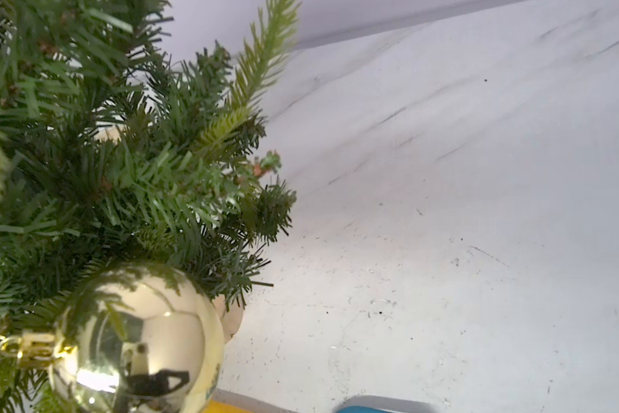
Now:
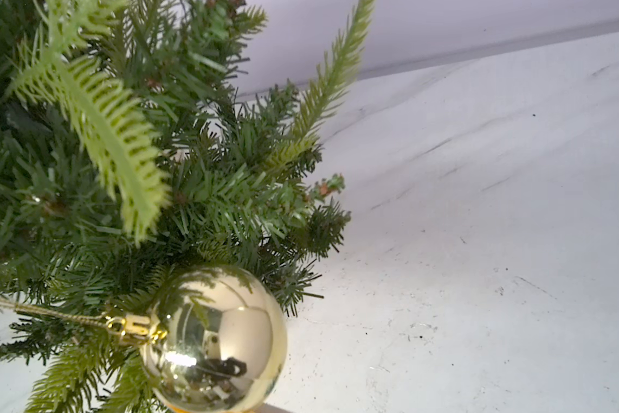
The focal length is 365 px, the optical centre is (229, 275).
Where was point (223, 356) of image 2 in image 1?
[151, 369]
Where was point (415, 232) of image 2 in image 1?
[372, 205]
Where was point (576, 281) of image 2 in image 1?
[527, 248]
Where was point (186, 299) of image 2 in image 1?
[101, 305]
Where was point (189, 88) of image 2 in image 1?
[92, 52]
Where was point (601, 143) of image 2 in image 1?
[549, 107]
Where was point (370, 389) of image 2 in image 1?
[332, 369]
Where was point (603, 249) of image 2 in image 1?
[551, 215]
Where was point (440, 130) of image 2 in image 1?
[395, 98]
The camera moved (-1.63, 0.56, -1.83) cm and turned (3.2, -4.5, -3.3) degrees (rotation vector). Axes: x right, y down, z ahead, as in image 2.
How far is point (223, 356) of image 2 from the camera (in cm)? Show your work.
Same point in image 1: (151, 369)
Lens distortion: small, but non-square pixels can throw off triangulation
Depth ~ 13.1 cm
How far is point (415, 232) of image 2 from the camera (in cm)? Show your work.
Same point in image 1: (372, 205)
Lens distortion: small
With the camera's turn undone = (372, 205) rotated by (-3.2, 4.5, 3.3) degrees = (408, 233)
Shift in x = 408 - 415 = -7 px, too small to triangulate
Depth ~ 38.0 cm
